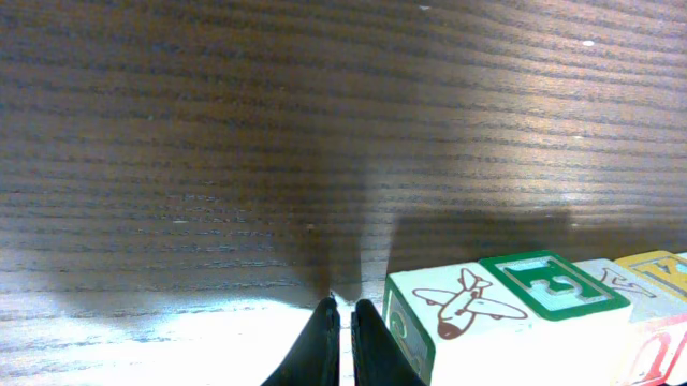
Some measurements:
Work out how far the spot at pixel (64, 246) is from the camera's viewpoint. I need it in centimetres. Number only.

7.5

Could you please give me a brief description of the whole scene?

A row of colourful toy blocks with pictures and letters on them sits at the lower right of a dark brown surface. The black tips of a gripper poke in at the bottom edge, and bright light reflects off the surface at the lower left. The rest of the surface is mostly empty.

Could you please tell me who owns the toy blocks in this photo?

Sorry, the photo can't tell me that.

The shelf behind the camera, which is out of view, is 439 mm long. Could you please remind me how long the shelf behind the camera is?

The shelf behind the camera is 439 mm long.

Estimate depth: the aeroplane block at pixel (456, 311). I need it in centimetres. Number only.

8.8

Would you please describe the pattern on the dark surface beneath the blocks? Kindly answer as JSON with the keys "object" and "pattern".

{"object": "dark surface", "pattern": "streaky wood grain"}

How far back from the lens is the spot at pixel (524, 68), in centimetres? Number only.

9.2

